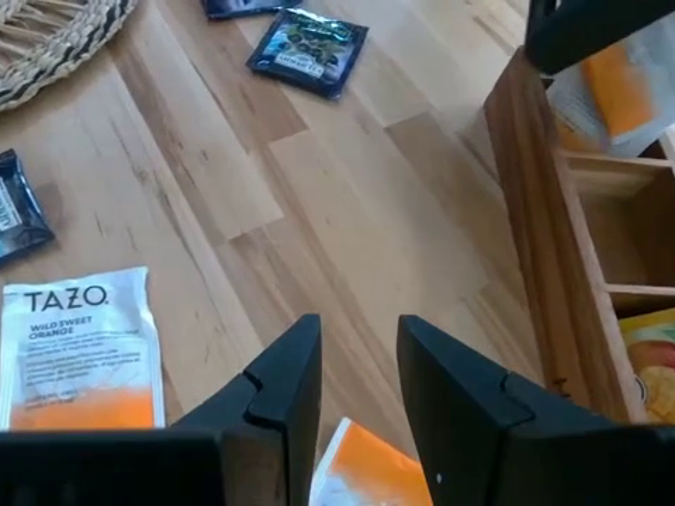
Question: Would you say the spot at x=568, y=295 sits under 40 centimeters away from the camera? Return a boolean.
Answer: true

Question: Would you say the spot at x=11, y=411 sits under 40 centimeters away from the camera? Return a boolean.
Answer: true

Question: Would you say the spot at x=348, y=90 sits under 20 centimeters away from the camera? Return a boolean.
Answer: false

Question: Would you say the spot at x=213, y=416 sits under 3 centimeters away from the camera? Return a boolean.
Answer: false

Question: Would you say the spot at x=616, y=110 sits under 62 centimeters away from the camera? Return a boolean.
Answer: true

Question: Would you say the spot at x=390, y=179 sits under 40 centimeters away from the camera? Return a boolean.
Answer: true

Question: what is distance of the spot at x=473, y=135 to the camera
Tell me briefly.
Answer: 31.1 centimeters or so.

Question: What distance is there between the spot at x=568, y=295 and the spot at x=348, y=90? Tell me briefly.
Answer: Roughly 18.8 centimeters.

